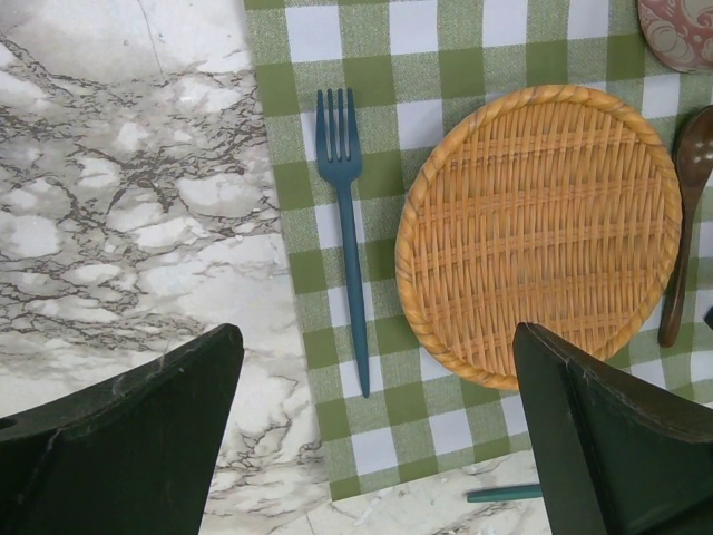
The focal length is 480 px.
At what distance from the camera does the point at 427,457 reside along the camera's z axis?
0.298 metres

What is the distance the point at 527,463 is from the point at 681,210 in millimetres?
204

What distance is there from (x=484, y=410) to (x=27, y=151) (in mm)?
287

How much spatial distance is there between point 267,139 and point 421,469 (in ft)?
0.704

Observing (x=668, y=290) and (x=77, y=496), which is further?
(x=668, y=290)

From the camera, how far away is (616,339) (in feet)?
0.957

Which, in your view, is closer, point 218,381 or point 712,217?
point 218,381

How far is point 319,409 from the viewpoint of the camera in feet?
0.975

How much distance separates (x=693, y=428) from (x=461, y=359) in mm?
219

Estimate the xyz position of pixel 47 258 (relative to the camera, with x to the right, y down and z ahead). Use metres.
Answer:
(-0.153, -0.005, 0.255)

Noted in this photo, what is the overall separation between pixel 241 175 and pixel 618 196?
0.215 metres

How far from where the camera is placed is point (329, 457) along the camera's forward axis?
29.4 cm

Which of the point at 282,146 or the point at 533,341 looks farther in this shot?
the point at 282,146

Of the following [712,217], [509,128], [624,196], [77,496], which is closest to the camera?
[77,496]

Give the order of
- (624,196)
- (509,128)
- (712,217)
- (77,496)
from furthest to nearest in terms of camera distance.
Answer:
1. (712,217)
2. (624,196)
3. (509,128)
4. (77,496)

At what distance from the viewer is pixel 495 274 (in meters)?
0.279

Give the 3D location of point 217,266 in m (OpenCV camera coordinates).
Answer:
(-0.074, 0.000, 0.268)

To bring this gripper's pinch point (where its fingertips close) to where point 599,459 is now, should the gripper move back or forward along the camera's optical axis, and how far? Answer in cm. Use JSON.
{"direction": "back", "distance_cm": 6.4}

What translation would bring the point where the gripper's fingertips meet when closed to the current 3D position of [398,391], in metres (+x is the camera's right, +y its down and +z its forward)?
(0.019, 0.058, 0.153)

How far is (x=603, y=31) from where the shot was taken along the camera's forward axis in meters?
0.256

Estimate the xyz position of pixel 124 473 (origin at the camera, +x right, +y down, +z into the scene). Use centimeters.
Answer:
(-4.0, 3.6, 8.8)

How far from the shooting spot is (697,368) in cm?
32.7

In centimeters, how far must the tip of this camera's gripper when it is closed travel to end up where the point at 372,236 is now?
12.9

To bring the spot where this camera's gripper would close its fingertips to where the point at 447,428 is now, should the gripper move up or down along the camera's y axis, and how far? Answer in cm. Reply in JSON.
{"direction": "down", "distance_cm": 8.2}

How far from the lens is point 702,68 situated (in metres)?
0.250

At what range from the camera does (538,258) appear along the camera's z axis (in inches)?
11.13

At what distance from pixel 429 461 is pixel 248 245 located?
6.77 inches
